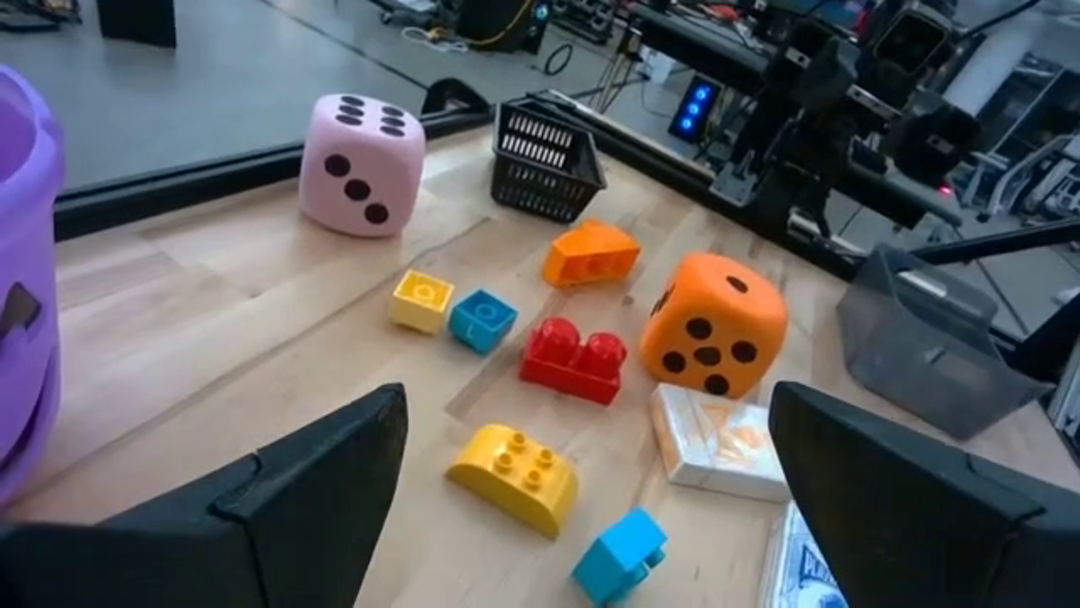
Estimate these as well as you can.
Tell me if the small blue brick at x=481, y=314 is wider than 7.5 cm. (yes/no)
no
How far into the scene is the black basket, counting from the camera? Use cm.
50.5 cm
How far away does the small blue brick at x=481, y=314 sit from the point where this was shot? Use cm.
35.2 cm
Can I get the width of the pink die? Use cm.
7.6 cm
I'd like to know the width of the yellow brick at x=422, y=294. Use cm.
3.3 cm
